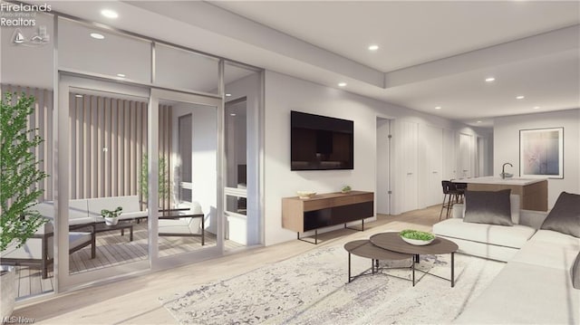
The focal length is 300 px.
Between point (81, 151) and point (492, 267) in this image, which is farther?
point (81, 151)

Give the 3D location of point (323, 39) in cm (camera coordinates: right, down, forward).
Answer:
(44, -166, 402)

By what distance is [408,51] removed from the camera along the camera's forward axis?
4375 millimetres

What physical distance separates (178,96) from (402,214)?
5687 mm

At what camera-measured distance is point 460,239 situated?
3.77 metres

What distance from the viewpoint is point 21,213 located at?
94.7 inches

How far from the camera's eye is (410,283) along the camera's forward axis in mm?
2924

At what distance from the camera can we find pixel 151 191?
3369 millimetres

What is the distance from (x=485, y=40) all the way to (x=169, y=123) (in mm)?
4383

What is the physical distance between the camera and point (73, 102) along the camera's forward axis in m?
3.03

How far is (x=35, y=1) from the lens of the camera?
2568mm

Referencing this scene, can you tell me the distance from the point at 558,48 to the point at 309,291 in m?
4.14

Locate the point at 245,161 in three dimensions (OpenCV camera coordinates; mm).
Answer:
(-674, -14, 4500)

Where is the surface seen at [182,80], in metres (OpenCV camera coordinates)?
(-1.34, -1.03, 3.75)

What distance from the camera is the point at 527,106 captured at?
23.3 ft

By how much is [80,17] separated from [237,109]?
212 cm

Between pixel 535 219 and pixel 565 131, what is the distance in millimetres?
5660

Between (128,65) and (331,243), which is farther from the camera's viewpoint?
(331,243)

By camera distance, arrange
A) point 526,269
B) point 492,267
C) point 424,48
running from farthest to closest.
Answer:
point 424,48, point 492,267, point 526,269

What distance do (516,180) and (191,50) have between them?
5725 mm

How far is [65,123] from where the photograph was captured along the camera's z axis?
2818mm

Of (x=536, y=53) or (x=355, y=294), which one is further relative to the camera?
(x=536, y=53)

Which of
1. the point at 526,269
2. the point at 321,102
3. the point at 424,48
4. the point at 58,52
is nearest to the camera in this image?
the point at 526,269
